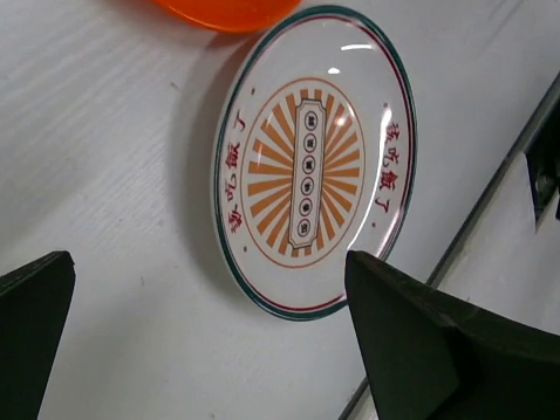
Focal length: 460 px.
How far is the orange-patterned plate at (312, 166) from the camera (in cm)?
25.7
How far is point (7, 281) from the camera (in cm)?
11.4
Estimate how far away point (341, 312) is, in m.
0.322
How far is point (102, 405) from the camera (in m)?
0.212
